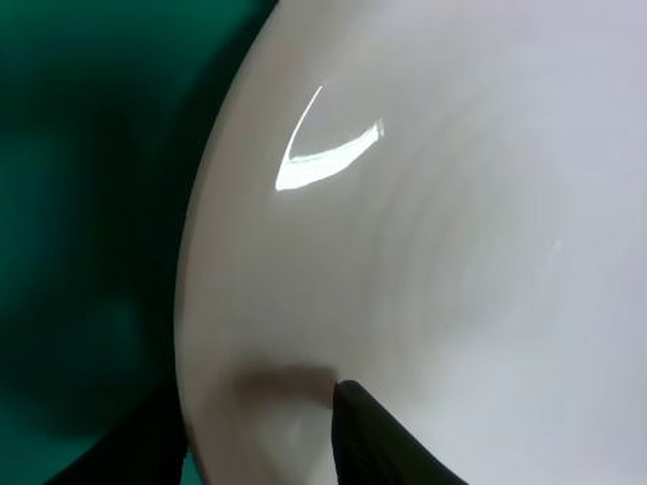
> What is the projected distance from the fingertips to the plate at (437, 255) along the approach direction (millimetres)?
Approximately 12 mm.
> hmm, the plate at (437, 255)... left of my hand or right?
Right, I think.
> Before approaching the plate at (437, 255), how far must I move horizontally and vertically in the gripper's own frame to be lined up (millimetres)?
Move the gripper 38 mm to the right and 29 mm up.
